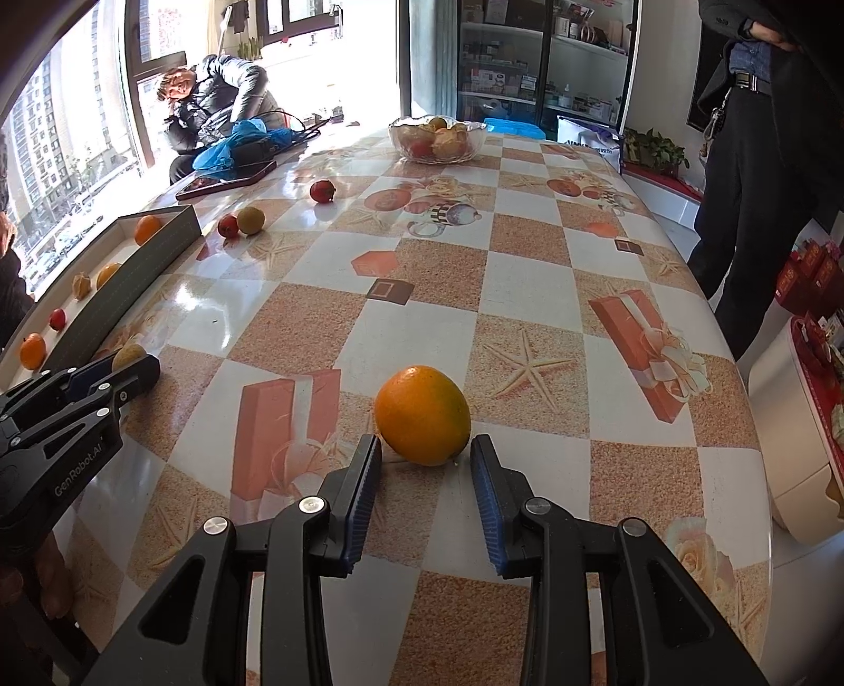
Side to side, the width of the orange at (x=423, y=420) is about 3 centimetres.
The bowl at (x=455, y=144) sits 31 centimetres from the camera.
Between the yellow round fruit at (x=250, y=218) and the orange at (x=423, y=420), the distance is 24 centimetres.
